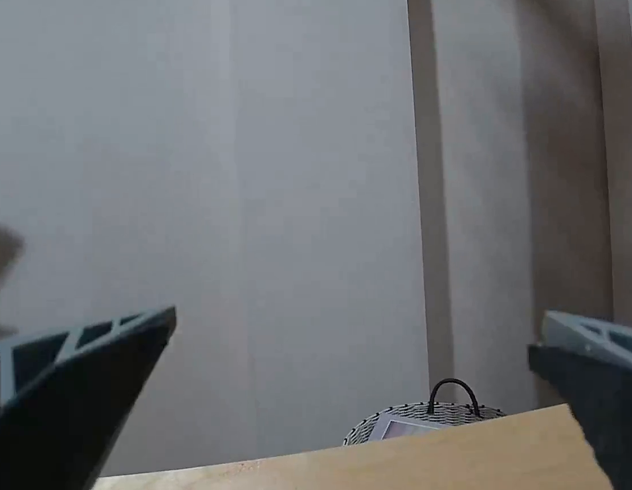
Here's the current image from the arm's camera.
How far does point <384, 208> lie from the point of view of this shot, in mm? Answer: Roughly 1587 mm from the viewpoint.
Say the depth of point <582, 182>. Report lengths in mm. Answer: Maybe 1893 mm.
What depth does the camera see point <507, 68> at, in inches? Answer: I'd estimate 70.7 in.
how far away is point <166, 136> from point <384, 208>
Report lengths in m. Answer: Looks like 0.681 m.
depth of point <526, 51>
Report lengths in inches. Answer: Estimated at 70.9 in.
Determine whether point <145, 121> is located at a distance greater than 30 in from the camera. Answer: yes
